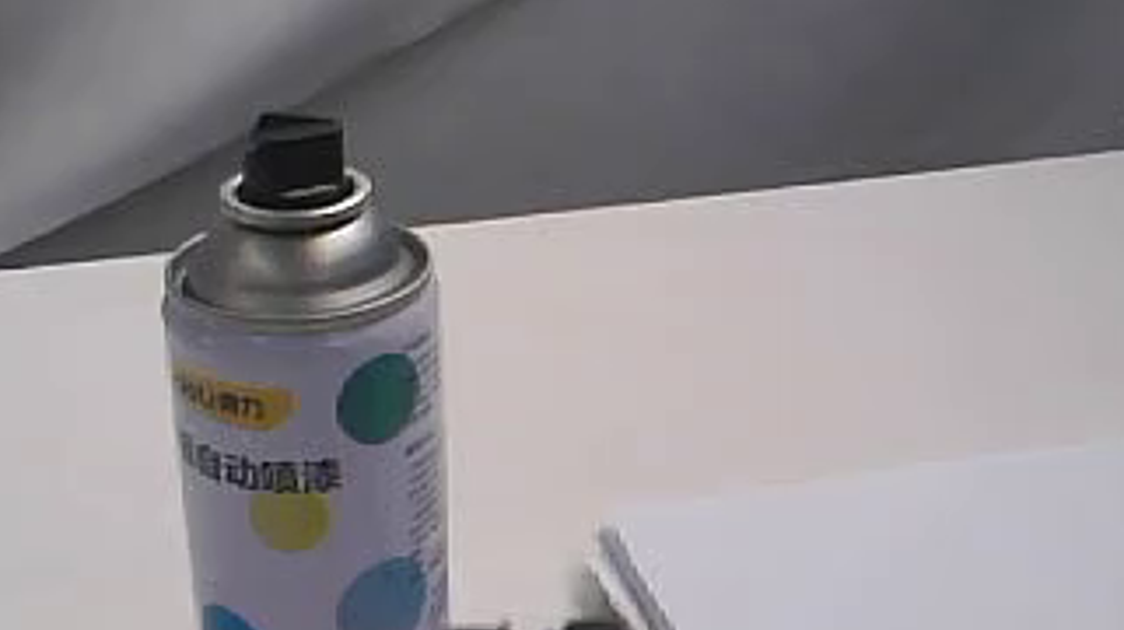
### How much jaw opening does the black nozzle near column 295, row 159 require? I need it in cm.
2.0 centimeters

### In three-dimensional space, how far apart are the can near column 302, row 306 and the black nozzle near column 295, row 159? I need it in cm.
3.1 centimeters

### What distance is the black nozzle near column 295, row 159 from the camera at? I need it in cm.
35.2 centimeters

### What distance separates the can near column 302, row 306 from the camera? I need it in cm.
34.7 centimeters

